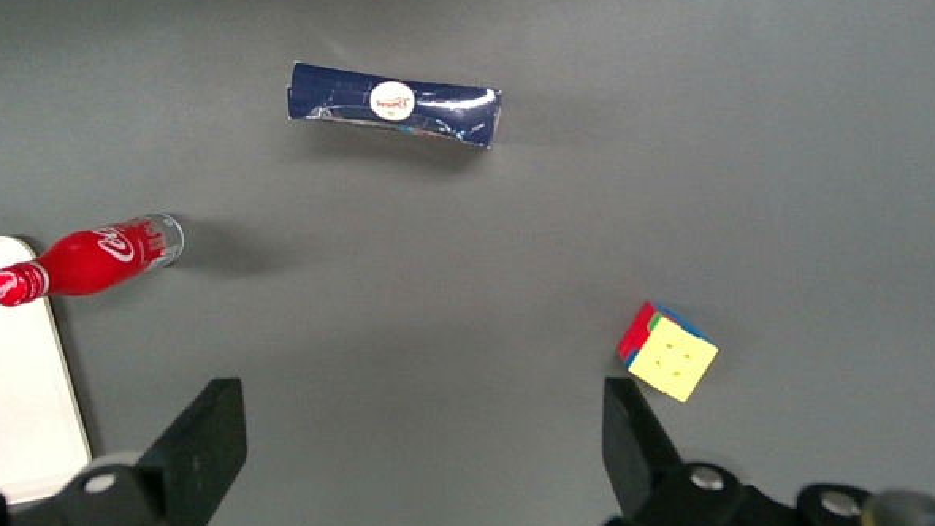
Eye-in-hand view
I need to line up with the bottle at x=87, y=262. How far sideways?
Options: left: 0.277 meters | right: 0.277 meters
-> left: 0.277 meters
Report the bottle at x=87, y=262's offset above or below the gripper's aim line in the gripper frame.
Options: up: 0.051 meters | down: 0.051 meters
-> down: 0.051 meters
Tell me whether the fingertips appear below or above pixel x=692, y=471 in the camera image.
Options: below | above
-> above
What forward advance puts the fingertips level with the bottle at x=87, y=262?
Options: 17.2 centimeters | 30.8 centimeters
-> 30.8 centimeters
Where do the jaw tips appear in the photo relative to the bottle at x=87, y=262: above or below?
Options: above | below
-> below
